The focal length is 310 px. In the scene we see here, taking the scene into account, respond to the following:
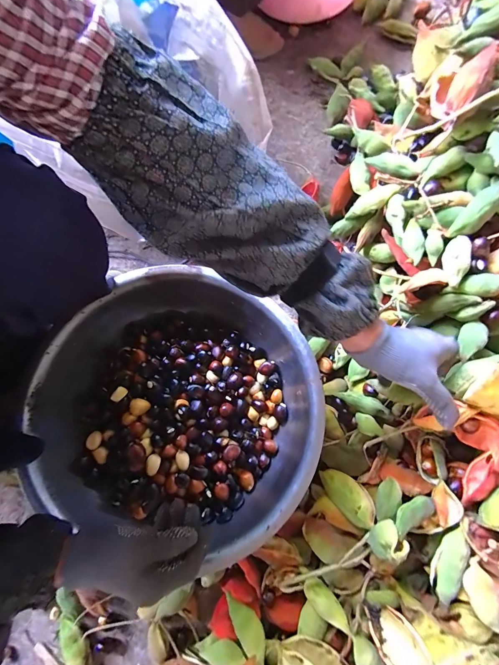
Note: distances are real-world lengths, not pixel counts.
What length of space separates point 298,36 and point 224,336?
29.65 inches

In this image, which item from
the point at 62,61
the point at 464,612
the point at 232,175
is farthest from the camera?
the point at 464,612

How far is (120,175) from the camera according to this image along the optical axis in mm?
220

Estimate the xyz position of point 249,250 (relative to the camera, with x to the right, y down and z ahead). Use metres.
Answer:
(0.000, -0.069, 0.263)

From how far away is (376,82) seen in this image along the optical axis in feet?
2.209

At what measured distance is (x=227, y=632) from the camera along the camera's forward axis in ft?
1.349

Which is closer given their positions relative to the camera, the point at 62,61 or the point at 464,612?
the point at 62,61

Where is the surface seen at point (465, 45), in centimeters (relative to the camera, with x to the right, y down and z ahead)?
(29.3, -38.7, 42.3)

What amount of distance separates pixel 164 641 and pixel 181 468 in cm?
24.1

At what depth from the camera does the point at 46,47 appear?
172 millimetres

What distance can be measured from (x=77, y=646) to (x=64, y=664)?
36 millimetres

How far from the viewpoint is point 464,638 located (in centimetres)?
34.4

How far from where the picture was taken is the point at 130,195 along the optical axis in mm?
248

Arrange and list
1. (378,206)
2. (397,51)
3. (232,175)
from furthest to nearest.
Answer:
1. (397,51)
2. (378,206)
3. (232,175)

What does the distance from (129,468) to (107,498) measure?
57 millimetres

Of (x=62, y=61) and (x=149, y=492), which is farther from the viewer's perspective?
(x=149, y=492)

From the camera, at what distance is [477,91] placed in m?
0.364

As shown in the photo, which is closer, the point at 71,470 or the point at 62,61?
the point at 62,61

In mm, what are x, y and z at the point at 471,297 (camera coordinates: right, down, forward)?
(281, -43, 383)

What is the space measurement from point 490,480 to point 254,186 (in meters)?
0.411

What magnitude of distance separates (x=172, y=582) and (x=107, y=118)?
39.9cm

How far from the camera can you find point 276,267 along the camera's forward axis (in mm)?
270

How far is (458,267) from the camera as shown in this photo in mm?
384
